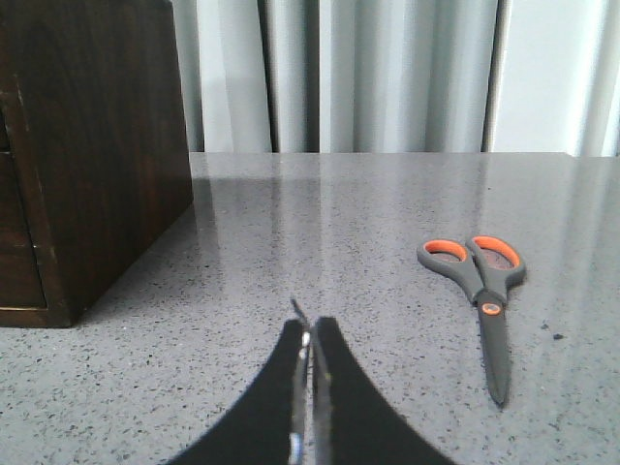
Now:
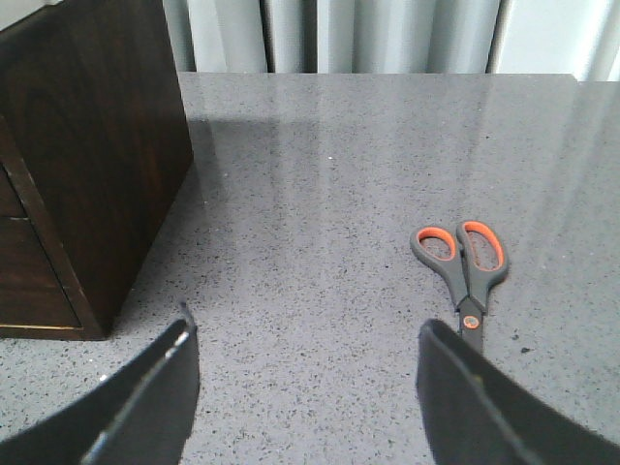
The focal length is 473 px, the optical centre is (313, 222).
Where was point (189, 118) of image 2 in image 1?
[193, 177]
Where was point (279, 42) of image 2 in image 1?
[284, 125]
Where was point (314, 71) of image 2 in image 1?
[316, 151]
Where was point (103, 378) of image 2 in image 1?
[59, 358]
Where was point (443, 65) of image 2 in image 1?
[439, 149]
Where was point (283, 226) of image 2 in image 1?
[280, 245]
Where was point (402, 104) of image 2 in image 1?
[402, 169]
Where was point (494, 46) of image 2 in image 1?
[486, 128]
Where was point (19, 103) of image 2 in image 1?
[25, 21]
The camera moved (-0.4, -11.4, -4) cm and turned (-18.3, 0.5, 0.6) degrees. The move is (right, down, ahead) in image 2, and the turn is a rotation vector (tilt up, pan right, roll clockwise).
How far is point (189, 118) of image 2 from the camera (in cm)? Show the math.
Same point in image 1: (193, 177)
Lens distortion: small
With the camera's turn undone = (193, 177) rotated by (18.3, -0.5, -0.6) degrees = (177, 15)
Parallax in y = 15 − 118 = -103 px
Pixels from centre = 15 − 222 = -207 px
Depth = (focal length × move down − pixels from centre × move ahead) / parallax = (473 × (-11.4) − (-207) × (-4)) / (-103) = (-5392.2 − 828) / (-103) = -6220.2 / (-103) = 60.4 cm
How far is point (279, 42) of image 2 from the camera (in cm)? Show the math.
Same point in image 1: (284, 125)
Lens distortion: small
With the camera's turn undone = (284, 125) rotated by (18.3, -0.5, -0.6) degrees = (274, -50)
Parallax in y = -50 − 42 = -92 px
Pixels from centre = -50 − 222 = -272 px
Depth = (focal length × move down − pixels from centre × move ahead) / parallax = (473 × (-11.4) − (-272) × (-4)) / (-92) = (-5392.2 − 1088) / (-92) = -6480.2 / (-92) = 70.4 cm
